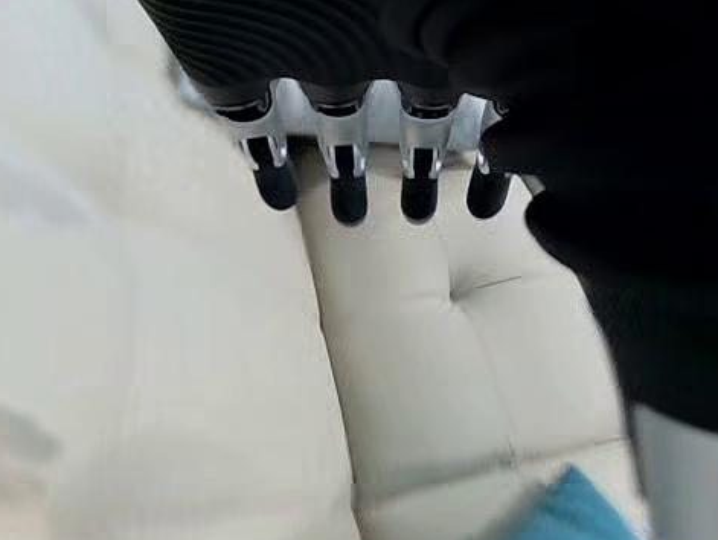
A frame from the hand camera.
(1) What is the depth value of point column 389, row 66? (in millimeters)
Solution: About 92 mm from the camera.
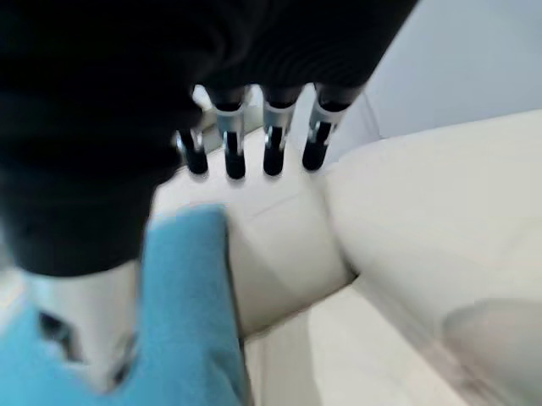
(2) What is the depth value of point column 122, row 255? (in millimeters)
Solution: About 62 mm from the camera.
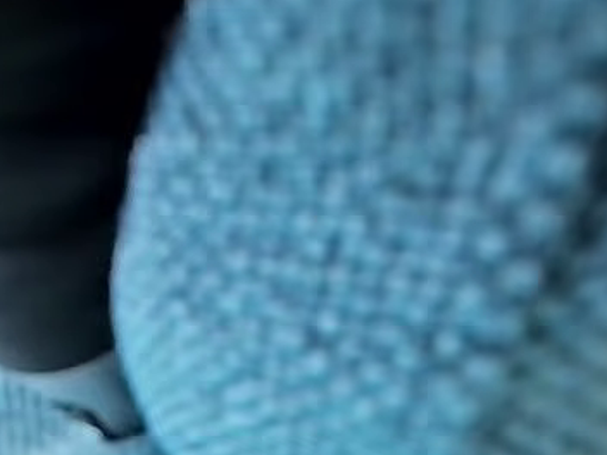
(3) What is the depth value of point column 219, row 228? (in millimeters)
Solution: About 47 mm from the camera.
